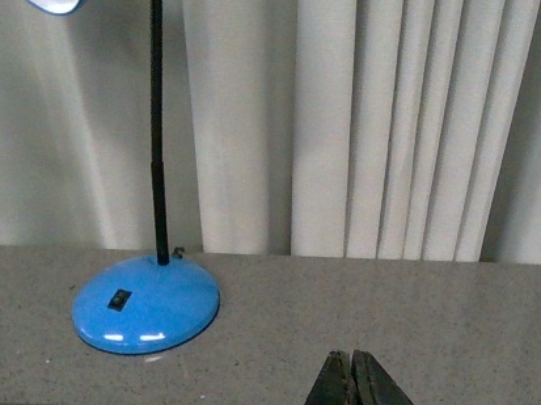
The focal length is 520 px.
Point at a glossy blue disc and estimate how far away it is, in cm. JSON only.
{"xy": [142, 306], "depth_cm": 47.2}
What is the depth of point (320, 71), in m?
0.474
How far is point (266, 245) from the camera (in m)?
0.616
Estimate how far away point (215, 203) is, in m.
0.566
